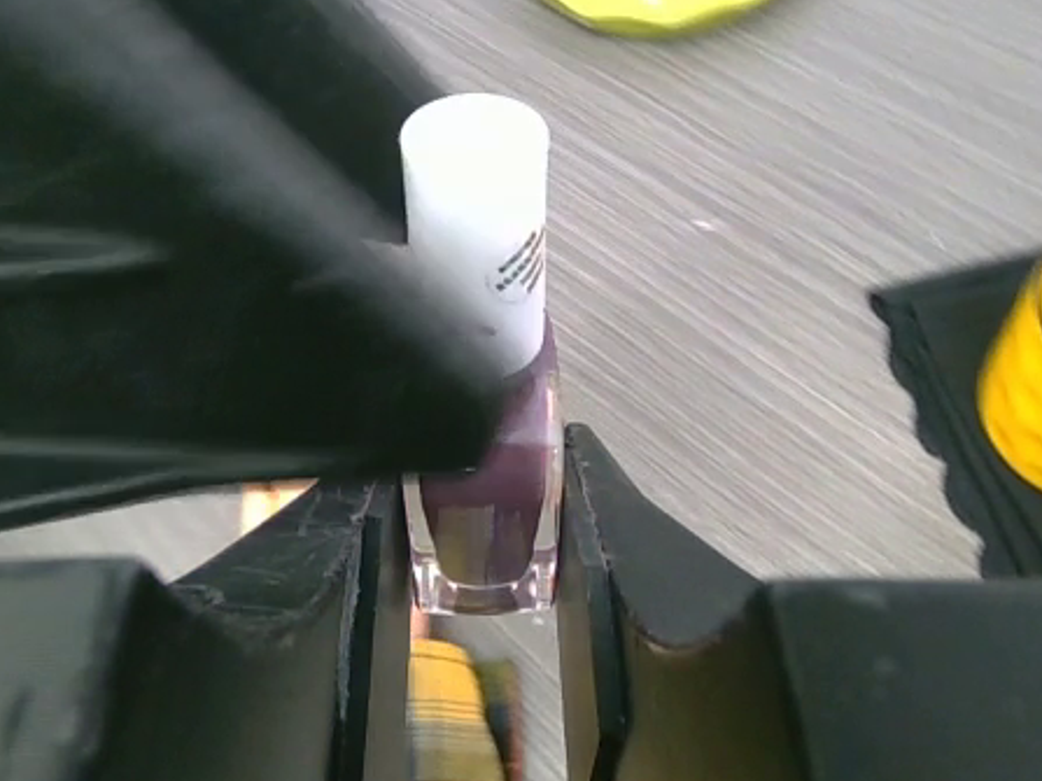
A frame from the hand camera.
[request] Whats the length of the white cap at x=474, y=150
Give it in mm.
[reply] 24 mm
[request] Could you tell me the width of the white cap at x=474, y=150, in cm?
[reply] 1.4 cm
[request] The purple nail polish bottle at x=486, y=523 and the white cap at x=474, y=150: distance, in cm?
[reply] 4.6 cm
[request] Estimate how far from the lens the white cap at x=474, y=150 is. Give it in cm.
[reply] 9.3 cm
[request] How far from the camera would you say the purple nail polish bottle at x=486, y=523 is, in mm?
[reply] 111 mm
